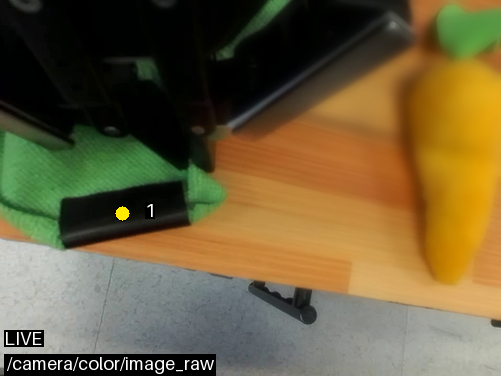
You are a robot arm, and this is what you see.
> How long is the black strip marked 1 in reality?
Around 5.2 cm
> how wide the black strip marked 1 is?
Around 2.1 cm
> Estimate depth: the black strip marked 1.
Around 15.9 cm
